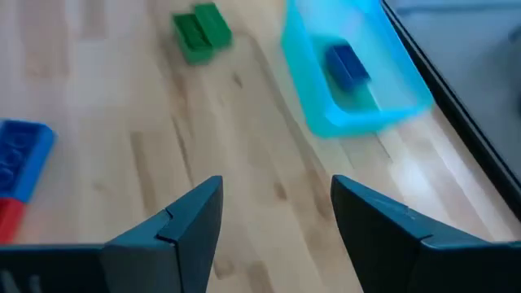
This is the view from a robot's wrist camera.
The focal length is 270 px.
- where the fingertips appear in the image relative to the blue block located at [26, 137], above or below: below
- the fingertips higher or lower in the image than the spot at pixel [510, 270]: higher
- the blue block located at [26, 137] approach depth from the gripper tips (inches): 4.3
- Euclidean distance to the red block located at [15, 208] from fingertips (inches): 8.5
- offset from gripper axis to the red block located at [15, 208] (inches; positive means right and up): [-7.7, -2.3]
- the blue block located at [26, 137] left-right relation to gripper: left
